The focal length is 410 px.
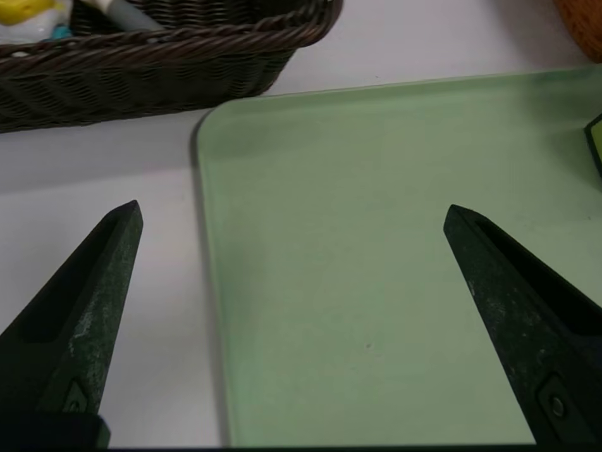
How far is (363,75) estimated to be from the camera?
33.7cm

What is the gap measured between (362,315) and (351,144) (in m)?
0.125

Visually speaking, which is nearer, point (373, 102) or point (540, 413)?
point (540, 413)

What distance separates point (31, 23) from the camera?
250mm

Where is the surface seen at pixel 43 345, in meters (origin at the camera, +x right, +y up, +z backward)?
(-0.046, -0.021, -0.069)

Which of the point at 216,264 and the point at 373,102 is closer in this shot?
the point at 216,264

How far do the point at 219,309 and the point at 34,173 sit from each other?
0.166 m

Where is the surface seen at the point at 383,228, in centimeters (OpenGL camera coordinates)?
(5.5, -0.2, -28.4)

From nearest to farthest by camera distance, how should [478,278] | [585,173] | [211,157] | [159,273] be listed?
[478,278], [159,273], [211,157], [585,173]

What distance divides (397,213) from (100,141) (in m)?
0.220

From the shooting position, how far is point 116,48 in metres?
0.200

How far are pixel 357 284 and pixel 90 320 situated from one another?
0.205 metres

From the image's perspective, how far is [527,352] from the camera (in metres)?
0.091

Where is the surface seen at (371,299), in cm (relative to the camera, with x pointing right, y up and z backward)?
(4.4, -4.7, -26.4)

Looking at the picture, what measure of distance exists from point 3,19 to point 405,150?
28.7cm

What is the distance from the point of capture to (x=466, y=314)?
0.880 ft

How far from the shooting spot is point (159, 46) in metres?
0.204

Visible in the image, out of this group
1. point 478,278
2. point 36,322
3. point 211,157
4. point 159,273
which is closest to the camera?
point 36,322

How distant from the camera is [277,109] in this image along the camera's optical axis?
30.7cm

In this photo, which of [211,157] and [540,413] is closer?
[540,413]

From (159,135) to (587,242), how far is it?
0.313 m

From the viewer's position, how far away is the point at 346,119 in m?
0.315

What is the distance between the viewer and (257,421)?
0.229m
